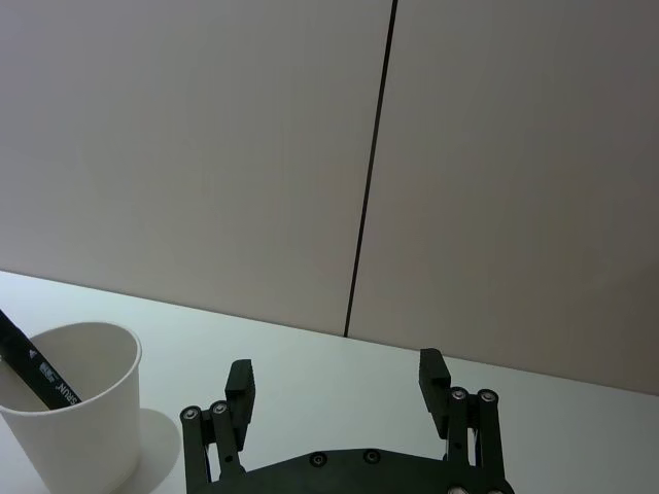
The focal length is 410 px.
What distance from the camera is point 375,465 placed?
0.11m

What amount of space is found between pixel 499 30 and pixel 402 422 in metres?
0.36

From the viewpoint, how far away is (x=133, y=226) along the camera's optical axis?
18.80 inches

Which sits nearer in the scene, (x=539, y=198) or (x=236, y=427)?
(x=236, y=427)

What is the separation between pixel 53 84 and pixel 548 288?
1.834 feet

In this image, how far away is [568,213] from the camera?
1.261 ft

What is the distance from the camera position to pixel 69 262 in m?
0.52

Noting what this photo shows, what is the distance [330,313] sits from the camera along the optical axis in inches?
19.01

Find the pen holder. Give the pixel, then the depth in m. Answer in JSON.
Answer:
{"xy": [68, 413], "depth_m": 0.236}

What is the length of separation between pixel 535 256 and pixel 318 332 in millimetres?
257

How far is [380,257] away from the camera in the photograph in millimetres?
440

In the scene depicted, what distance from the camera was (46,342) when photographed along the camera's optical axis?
0.28 meters

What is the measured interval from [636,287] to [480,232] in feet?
0.55

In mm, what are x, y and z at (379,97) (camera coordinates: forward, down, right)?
(370, -137, 48)

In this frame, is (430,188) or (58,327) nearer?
(58,327)

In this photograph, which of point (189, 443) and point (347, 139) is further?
point (347, 139)

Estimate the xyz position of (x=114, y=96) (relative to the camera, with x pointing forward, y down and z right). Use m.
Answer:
(0.411, -0.155, -0.217)

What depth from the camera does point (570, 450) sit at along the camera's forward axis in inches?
15.23
